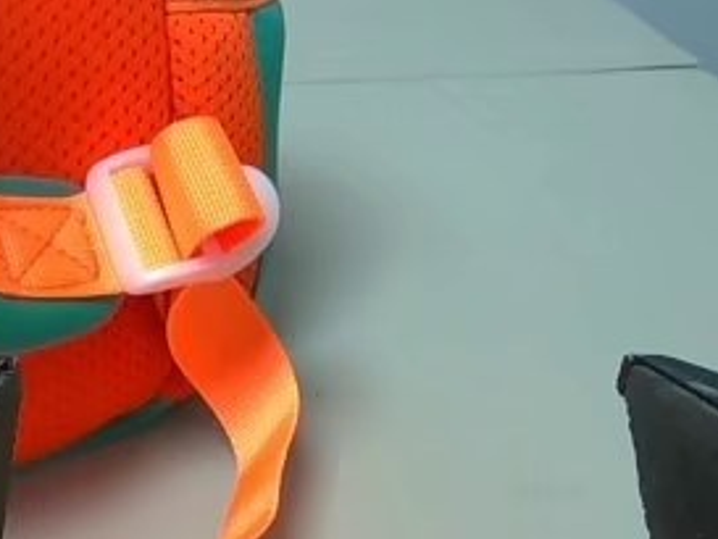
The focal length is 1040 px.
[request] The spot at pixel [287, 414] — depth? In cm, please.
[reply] Estimated at 23.8 centimeters.
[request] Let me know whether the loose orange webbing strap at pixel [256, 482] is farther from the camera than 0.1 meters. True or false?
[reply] true
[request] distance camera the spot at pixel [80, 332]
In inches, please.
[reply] 8.2 inches from the camera.
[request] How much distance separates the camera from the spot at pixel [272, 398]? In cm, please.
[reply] Looks like 24.3 centimeters.
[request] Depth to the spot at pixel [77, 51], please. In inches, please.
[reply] I'd estimate 8.0 inches.
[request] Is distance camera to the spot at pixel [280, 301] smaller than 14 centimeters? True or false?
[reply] false
